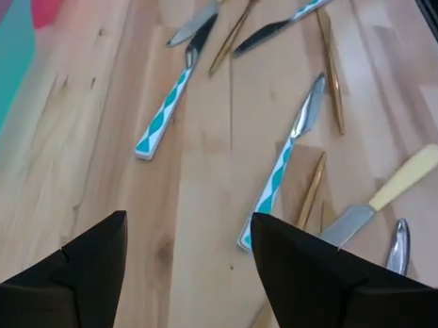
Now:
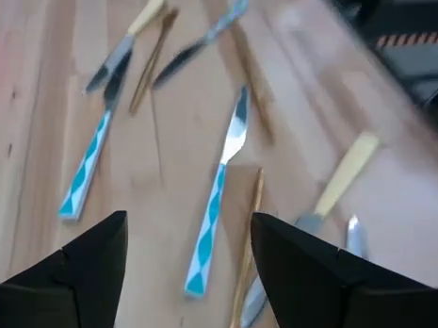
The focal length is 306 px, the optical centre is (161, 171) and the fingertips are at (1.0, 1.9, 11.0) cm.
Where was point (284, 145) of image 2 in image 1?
[351, 137]
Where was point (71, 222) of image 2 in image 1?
[143, 160]
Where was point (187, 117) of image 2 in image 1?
[263, 90]
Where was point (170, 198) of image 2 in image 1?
[234, 161]
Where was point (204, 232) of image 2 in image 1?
[265, 197]
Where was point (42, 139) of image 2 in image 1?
[124, 80]
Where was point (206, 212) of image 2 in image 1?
[269, 181]
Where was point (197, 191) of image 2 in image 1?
[262, 161]
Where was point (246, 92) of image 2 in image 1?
[323, 79]
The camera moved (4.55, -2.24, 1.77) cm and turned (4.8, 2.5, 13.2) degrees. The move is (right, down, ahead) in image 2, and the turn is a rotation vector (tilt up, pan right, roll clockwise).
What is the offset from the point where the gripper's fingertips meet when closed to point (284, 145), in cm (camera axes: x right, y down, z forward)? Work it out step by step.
In image 1: (351, 137)
Lens distortion: small
With the camera's turn undone = (351, 137) rotated by (-4.8, -2.5, -13.2) degrees = (322, 124)
Shift in x = 322 - 284 = 38 px
Pixels from centre = 322 - 161 = 161 px
Depth = (focal length * move right - pixels from centre * move ahead) / shift = (306 * 4.55 - 161 * 1.77) / 38 = (1392.3 - 284.97) / 38 = 1107.33 / 38 = 29.1 cm
Right of the camera = (x - centre x) * depth / focal length = (284 - 161) * 29.1 / 306 = 11.7 cm
Down from the camera = (y - centre y) * depth / focal length = (145 - 171) * 29.1 / 306 = -2.5 cm
Offset = (right, down, depth) - fingertips = (11.7, -2.5, 29.1) - (1.0, 1.9, 11.0) = (10.7, -4.4, 18.1) cm
Between the fingers? no
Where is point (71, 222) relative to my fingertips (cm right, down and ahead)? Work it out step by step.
In image 1: (143, 160)
Lens distortion: small
With the camera's turn undone = (143, 160) rotated by (-4.8, -2.5, -13.2) degrees = (131, 191)
Shift in x = 131 - 71 = 60 px
Pixels from centre = 131 - 161 = -30 px
Depth = (focal length * move right - pixels from centre * move ahead) / shift = (306 * 4.55 - (-30) * 1.77) / 60 = (1392.3 - (-53.1)) / 60 = 1445.4 / 60 = 24.1 cm
Right of the camera = (x - centre x) * depth / focal length = (71 - 161) * 24.1 / 306 = -7.1 cm
Down from the camera = (y - centre y) * depth / focal length = (222 - 171) * 24.1 / 306 = 4.0 cm
Offset = (right, down, depth) - fingertips = (-7.1, 4.0, 24.1) - (1.0, 1.9, 11.0) = (-8.1, 2.1, 13.1) cm
Between the fingers? no
